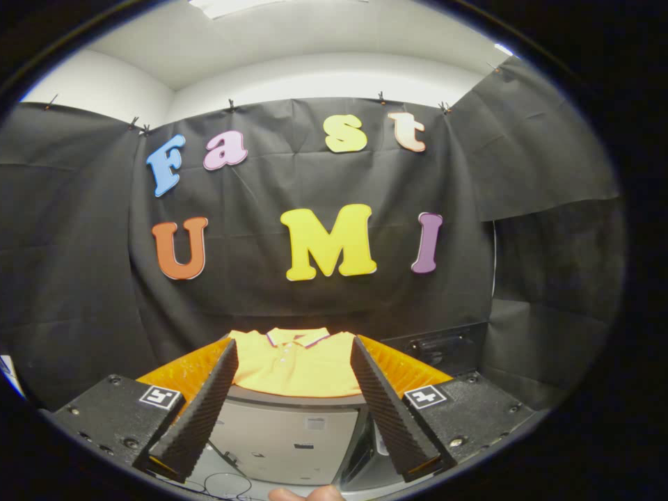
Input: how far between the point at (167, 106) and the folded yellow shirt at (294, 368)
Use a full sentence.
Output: Measured point to point, the point at (167, 106) and the folded yellow shirt at (294, 368) are 168.6 centimetres apart.
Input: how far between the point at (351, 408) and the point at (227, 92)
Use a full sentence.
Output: Measured point to point, the point at (351, 408) and the point at (227, 92) are 152.2 centimetres apart.
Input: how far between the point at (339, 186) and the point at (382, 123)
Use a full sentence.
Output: Measured point to point, the point at (339, 186) and the point at (382, 123) are 42.8 centimetres apart.
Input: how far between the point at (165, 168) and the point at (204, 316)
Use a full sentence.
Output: Measured point to point, the point at (165, 168) and the point at (204, 316) are 80.3 centimetres apart.
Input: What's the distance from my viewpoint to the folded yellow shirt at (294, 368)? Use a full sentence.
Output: The distance between the lens and the folded yellow shirt at (294, 368) is 37.6 centimetres.
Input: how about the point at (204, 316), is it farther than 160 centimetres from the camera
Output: no
